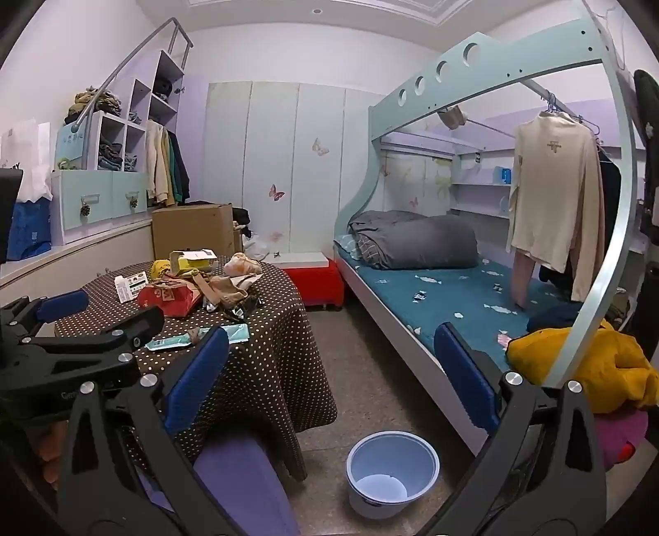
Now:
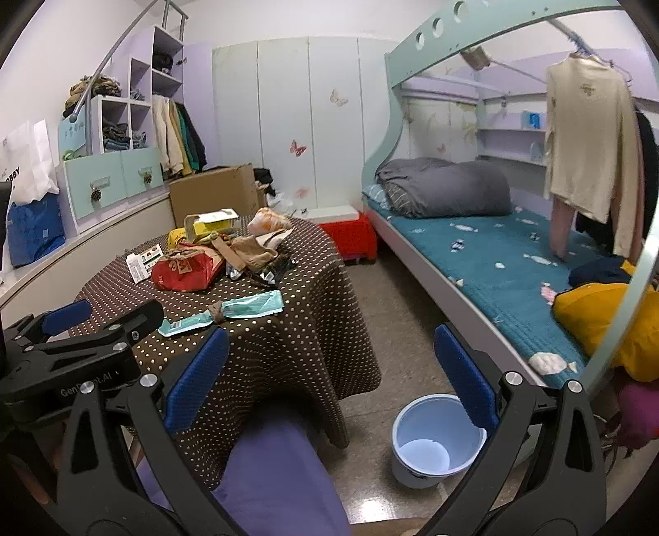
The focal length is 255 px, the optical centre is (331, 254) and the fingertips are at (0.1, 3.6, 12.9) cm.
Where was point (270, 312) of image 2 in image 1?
[238, 340]
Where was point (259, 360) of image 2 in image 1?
[223, 382]
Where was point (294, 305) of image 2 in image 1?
[258, 337]
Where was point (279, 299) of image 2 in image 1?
[246, 331]
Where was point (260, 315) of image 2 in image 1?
[230, 342]
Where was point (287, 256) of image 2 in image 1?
[255, 297]
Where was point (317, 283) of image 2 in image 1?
[279, 322]
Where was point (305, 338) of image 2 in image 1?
[266, 366]
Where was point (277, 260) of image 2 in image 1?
[247, 300]
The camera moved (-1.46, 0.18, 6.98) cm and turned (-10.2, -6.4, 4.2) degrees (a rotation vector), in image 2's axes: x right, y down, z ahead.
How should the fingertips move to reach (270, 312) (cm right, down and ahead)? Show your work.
Same point in image 1: (238, 340)
Lens distortion: too large to triangulate
Depth by eye ≈ 27.5 cm
Right of the camera ≈ -6.8 cm
Down from the camera ≈ 6.5 cm
From the fingertips = (right, down, depth) - fingertips = (-6.8, 6.5, 27.5) - (0.1, 3.6, 12.9) = (-6.9, 2.9, 14.6) cm
Would closing now pinch that exact spot? no
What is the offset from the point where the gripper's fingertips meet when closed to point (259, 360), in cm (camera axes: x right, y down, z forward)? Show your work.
Same point in image 1: (223, 382)
Lens distortion: too large to triangulate
Depth by eye ≈ 30.0 cm
Right of the camera ≈ -9.3 cm
Down from the camera ≈ 13.8 cm
From the fingertips = (right, down, depth) - fingertips = (-9.3, 13.8, 30.0) - (0.1, 3.6, 12.9) = (-9.4, 10.2, 17.1) cm
Would closing now pinch that exact spot? no
